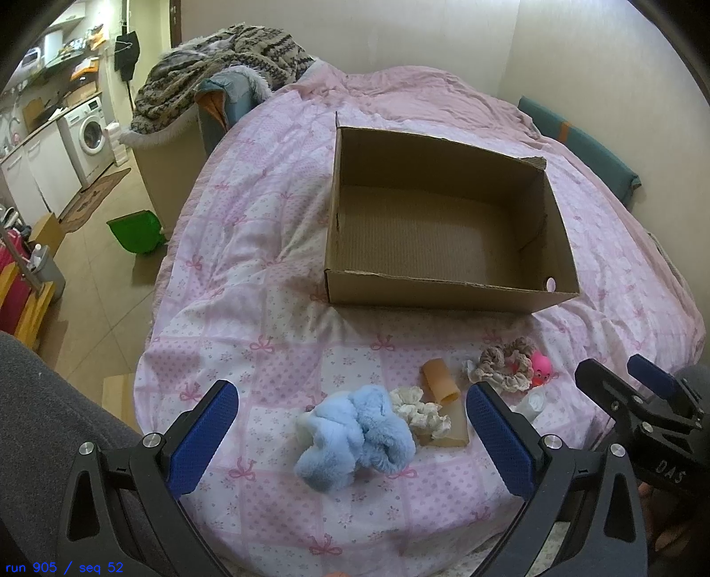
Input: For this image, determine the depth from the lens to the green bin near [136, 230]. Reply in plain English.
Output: About 822 millimetres from the camera.
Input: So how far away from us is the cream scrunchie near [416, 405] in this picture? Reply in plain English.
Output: Roughly 225 millimetres from the viewpoint.
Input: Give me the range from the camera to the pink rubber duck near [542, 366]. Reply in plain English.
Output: Its depth is about 221 millimetres.
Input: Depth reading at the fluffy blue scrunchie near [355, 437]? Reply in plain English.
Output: Depth: 161 millimetres.
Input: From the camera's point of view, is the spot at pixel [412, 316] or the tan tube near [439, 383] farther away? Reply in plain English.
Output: The spot at pixel [412, 316] is further away.
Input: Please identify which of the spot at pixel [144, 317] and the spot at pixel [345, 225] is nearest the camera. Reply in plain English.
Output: The spot at pixel [345, 225], I think.
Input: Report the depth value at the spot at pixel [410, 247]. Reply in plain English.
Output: Its depth is about 339 millimetres.
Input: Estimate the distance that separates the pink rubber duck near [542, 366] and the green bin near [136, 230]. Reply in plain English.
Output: Around 1269 millimetres.
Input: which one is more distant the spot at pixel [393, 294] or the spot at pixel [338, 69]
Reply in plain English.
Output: The spot at pixel [338, 69], I'd say.
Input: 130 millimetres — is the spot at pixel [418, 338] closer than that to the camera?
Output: no
